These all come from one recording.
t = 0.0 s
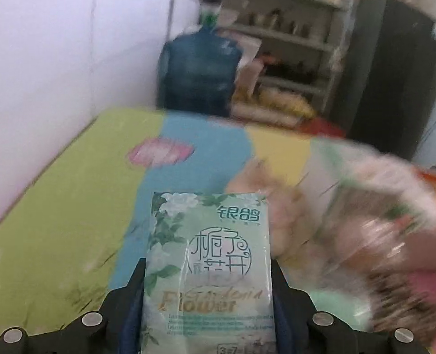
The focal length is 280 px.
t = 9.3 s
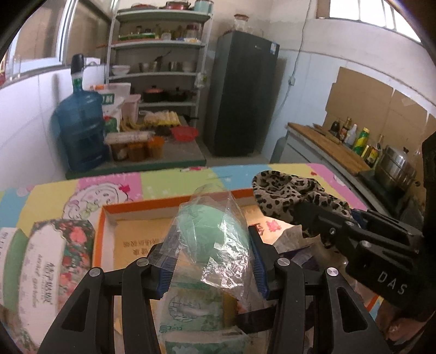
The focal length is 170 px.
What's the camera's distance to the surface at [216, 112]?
1689 millimeters
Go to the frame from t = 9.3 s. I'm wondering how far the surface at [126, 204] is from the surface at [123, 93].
1095 millimeters
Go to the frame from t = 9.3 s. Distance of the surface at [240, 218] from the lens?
115 millimeters
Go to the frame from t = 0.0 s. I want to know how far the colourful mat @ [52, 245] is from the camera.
188 millimeters
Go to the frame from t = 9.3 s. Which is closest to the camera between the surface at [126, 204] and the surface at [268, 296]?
the surface at [268, 296]
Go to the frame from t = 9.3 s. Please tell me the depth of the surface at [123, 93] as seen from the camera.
887 millimeters
